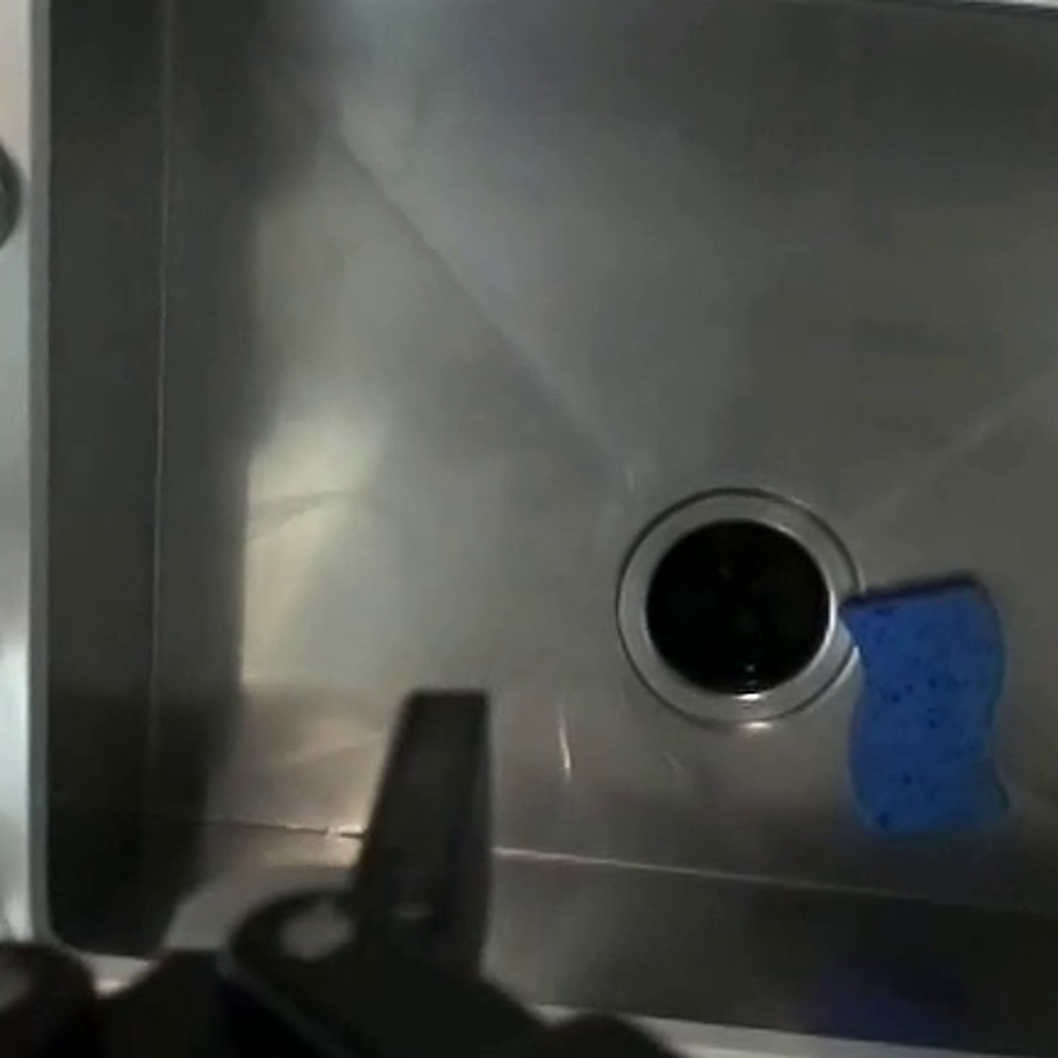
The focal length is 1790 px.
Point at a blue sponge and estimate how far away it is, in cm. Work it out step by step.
Position in the image: (927, 707)
Edges: (922, 583), (929, 835)
Apparent size = √((929 − 922)² + (835 − 583)²) = 252 px
True size ≈ 12.4 cm
Distance = focal length × true size / apparent size = 1790 × 12.4 / 252 = 88.1 cm
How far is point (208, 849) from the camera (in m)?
0.899
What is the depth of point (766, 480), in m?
0.839
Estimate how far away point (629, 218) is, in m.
0.808
